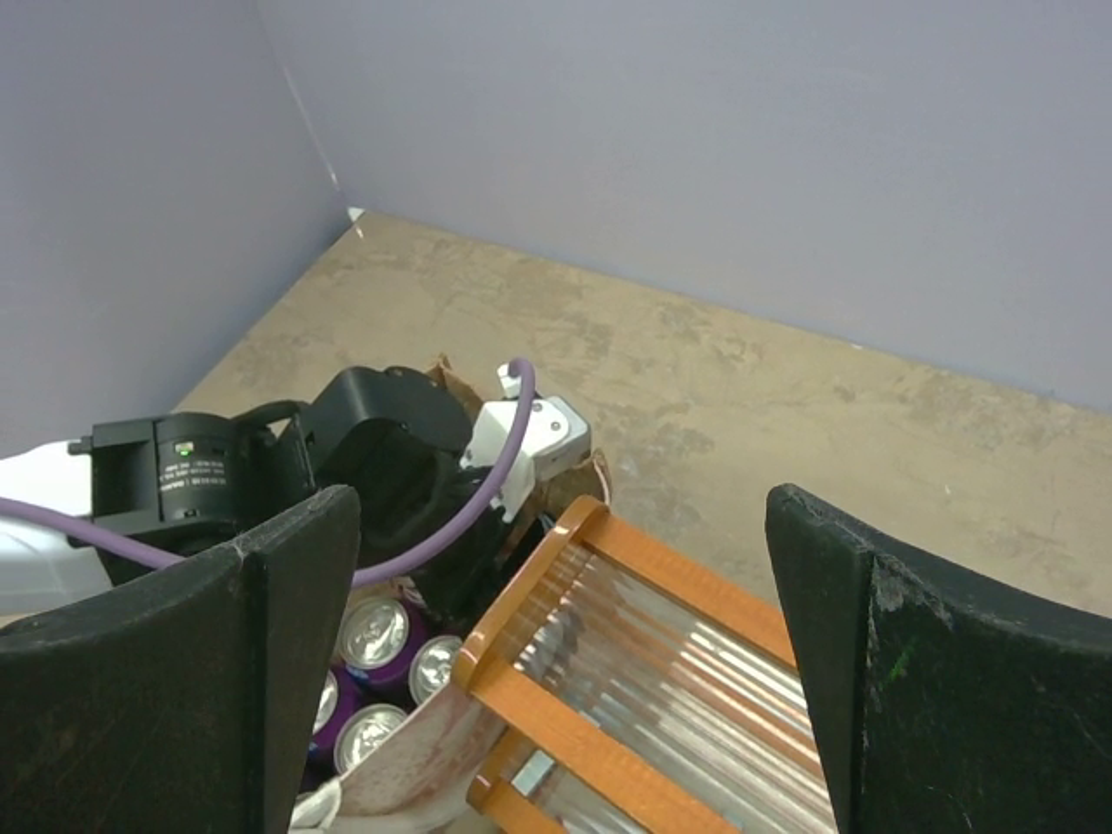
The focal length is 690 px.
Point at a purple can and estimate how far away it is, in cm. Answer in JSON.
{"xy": [384, 633], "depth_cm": 50.3}
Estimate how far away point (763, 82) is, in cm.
58.3
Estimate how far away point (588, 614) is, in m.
0.34
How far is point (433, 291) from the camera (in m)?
0.88
